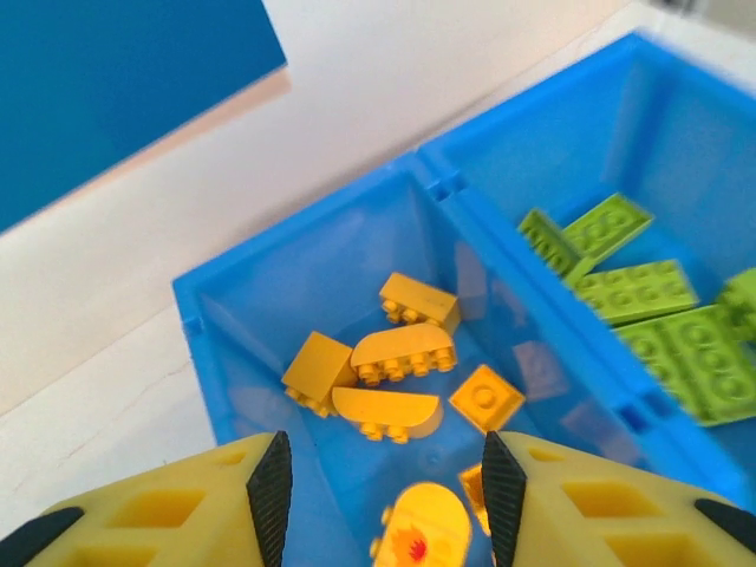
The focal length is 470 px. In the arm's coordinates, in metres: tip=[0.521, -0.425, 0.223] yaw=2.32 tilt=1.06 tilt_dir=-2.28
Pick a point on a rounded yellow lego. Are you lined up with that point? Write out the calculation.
Rounded yellow lego: pixel (429, 530)
Spot straight below the gripper: (452, 538)
Gap right in the picture ≈ -0.011 m
Gap up in the picture ≈ 0.003 m
Picture right, in the arm's axes = (cos(yaw), sin(yaw)) = (cos(2.32), sin(2.32)) = (-0.681, 0.732)
Picture up, in the arm's axes = (-sin(yaw), cos(yaw)) = (-0.732, -0.681)
Move = gap right · picture right + gap up · picture up = -0.011 · (-0.681, 0.732) + 0.003 · (-0.732, -0.681) = (0.005, -0.010) m
New position = tip + move = (0.521, -0.425) + (0.005, -0.010) = (0.526, -0.435) m
Distance to move = √(0.005² + (-0.010)²) = 0.011 m
Lined up (within 0.02 m)? 0.011 < 0.02, so yes
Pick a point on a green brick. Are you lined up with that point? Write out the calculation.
Green brick: pixel (646, 289)
Spot straight below the gripper: (452, 538)
Gap right in the picture ≈ 0.128 m
Gap up in the picture ≈ 0.129 m
Picture right, in the arm's axes = (cos(yaw), sin(yaw)) = (cos(2.32), sin(2.32)) = (-0.681, 0.732)
Picture up, in the arm's axes = (-sin(yaw), cos(yaw)) = (-0.732, -0.681)
Move = gap right · picture right + gap up · picture up = 0.128 · (-0.681, 0.732) + 0.129 · (-0.732, -0.681) = (-0.182, 0.006) m
New position = tip + move = (0.521, -0.425) + (-0.182, 0.006) = (0.339, -0.419) m
Distance to move = √((-0.182)² + 0.006²) = 0.182 m
Lined up (within 0.02 m)? 0.182 ≥ 0.02, so no
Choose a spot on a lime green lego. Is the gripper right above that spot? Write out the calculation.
Lime green lego: pixel (616, 221)
Spot straight below the gripper: (452, 538)
Gap right in the picture ≈ 0.131 m
Gap up in the picture ≈ 0.194 m
Picture right, in the arm's axes = (cos(yaw), sin(yaw)) = (cos(2.32), sin(2.32)) = (-0.681, 0.732)
Picture up, in the arm's axes = (-sin(yaw), cos(yaw)) = (-0.732, -0.681)
Move = gap right · picture right + gap up · picture up = 0.131 · (-0.681, 0.732) + 0.194 · (-0.732, -0.681) = (-0.231, -0.036) m
New position = tip + move = (0.521, -0.425) + (-0.231, -0.036) = (0.290, -0.461) m
Distance to move = √((-0.231)² + (-0.036)²) = 0.234 m
Lined up (within 0.02 m)? 0.234 ≥ 0.02, so no
